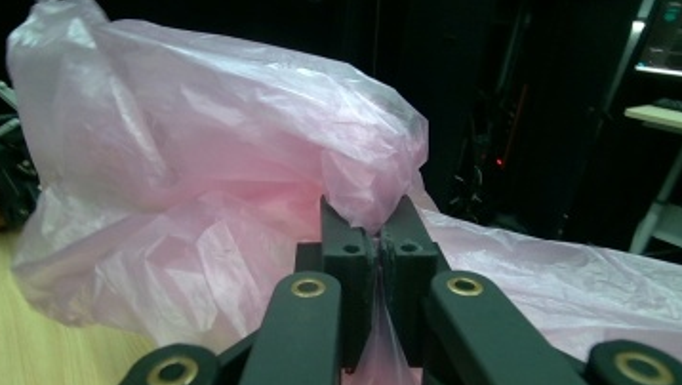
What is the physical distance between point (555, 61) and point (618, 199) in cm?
63.3

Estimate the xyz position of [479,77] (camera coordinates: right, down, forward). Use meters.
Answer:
(0.518, -0.433, 1.567)

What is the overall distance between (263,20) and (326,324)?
1528 mm

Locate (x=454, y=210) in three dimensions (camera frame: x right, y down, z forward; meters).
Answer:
(0.512, 0.082, 1.893)

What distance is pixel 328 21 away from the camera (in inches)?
60.54

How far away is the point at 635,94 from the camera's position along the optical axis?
151.9 cm

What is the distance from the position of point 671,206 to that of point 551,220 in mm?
413

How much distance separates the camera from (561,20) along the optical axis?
5.901ft

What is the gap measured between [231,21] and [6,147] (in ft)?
3.711

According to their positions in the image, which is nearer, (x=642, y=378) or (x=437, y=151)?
(x=642, y=378)

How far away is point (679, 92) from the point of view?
147.8 cm

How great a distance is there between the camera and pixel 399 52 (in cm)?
169.1

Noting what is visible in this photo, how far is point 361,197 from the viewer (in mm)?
92

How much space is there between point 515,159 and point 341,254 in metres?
2.145

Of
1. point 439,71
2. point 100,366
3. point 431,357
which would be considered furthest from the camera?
point 439,71

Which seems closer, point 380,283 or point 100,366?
point 380,283

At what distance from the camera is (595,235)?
1.820 meters

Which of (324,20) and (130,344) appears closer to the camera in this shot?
(130,344)

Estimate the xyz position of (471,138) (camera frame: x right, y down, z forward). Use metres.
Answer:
(0.577, -0.241, 1.854)

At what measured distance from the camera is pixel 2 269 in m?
0.379

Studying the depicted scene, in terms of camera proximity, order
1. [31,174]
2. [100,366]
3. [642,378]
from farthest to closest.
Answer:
[31,174] → [100,366] → [642,378]

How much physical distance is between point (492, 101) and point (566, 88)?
35.5 centimetres

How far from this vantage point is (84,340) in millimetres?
315
